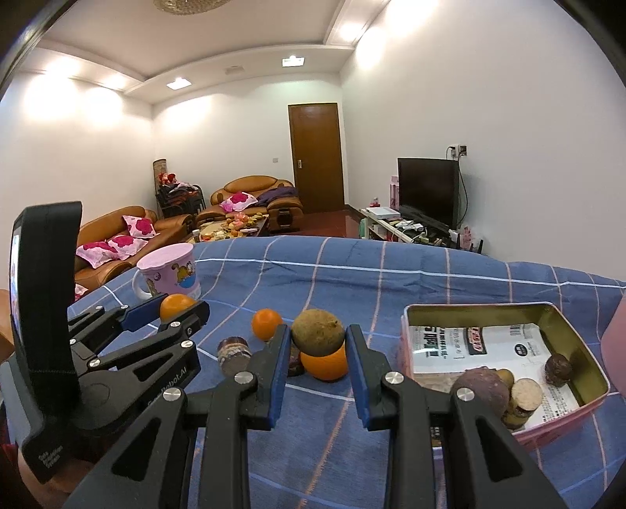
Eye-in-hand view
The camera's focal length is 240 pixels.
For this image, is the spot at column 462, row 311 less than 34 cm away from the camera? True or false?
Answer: true
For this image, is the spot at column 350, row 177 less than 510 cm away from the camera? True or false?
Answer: true
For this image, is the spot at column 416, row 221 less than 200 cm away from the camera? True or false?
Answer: true
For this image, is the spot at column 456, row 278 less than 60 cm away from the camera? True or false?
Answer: true
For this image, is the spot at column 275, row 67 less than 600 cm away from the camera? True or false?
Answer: true
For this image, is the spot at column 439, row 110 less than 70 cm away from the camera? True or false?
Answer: false
